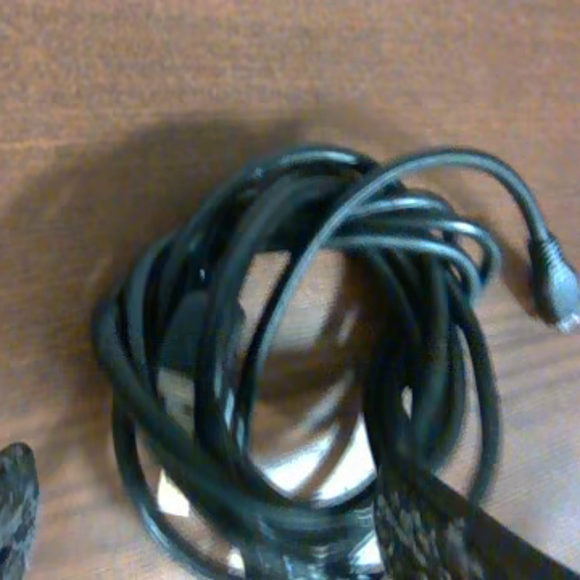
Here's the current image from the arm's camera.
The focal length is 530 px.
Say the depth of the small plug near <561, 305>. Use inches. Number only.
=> 8
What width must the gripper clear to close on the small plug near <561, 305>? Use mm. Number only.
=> 18
